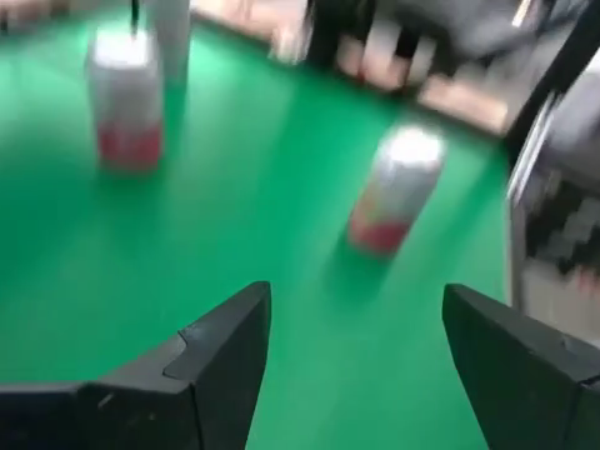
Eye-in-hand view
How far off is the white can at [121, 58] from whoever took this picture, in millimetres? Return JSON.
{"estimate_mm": 347}
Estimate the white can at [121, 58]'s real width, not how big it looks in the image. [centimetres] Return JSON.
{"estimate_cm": 6.1}
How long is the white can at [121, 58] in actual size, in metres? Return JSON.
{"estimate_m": 0.131}
